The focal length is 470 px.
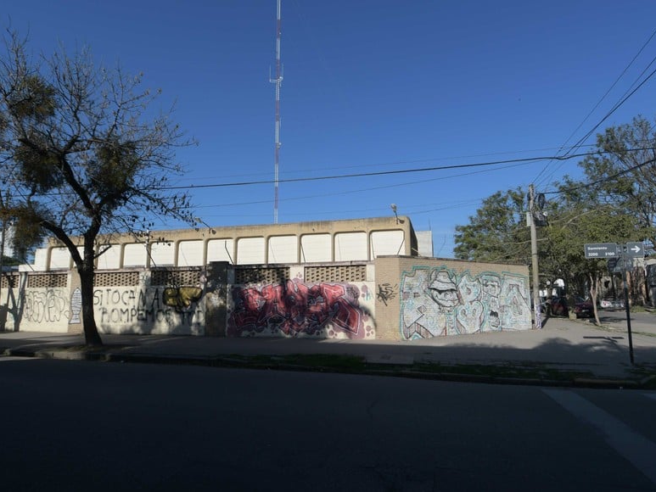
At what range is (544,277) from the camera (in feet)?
94.8

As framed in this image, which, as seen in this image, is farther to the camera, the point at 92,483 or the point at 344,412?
the point at 344,412

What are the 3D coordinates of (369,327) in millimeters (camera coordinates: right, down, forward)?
(1466, 2848, 16605)

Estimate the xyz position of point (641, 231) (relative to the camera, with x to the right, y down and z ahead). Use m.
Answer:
(18.28, -0.86, 27.17)

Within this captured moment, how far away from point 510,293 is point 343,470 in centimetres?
1689

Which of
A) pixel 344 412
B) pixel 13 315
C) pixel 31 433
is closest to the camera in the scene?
pixel 31 433

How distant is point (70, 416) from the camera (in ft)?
21.0

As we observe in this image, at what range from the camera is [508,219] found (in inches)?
1492

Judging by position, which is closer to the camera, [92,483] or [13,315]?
[92,483]

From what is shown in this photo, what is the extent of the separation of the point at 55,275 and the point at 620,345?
71.6 feet

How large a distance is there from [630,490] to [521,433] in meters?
1.67

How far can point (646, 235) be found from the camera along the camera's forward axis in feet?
90.9

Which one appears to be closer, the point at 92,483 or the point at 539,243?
the point at 92,483

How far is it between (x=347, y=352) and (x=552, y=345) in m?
6.28

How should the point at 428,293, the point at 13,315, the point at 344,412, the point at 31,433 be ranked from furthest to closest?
the point at 13,315, the point at 428,293, the point at 344,412, the point at 31,433

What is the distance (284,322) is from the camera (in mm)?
17567

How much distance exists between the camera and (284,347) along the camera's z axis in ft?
47.4

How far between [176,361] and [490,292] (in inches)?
484

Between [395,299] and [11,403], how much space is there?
37.8 feet

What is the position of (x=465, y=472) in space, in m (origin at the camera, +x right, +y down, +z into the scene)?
(1.28, 2.11, 4.37)

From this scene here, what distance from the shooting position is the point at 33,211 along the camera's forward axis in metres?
13.5

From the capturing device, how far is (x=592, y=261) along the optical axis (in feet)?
68.0

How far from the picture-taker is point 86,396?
769 centimetres
